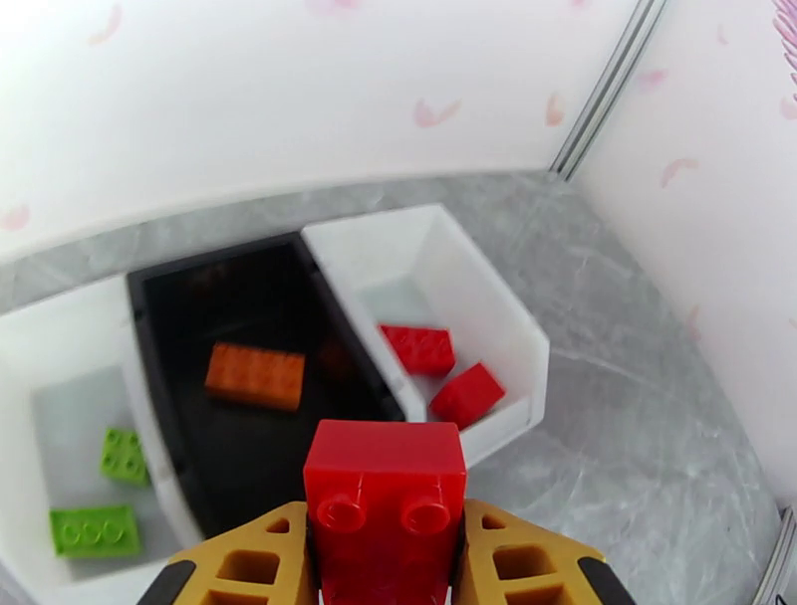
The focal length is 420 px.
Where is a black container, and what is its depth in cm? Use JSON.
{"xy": [261, 293], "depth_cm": 28.3}
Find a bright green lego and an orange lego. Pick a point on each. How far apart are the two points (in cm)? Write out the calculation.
Bright green lego: pixel (84, 532), depth ≈ 17.0 cm
Orange lego: pixel (247, 374), depth ≈ 26.0 cm
Gap in the image plane ≈ 13.1 cm
Depth gap = 26.0 - 17.0 = 9.0 cm
Straight-line distance = √(gap in the image plane² + depth gap²) = √(13.1² + 9.0²) = 15.9 cm
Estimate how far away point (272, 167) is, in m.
0.404
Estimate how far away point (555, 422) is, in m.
0.329
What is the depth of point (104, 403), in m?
0.234
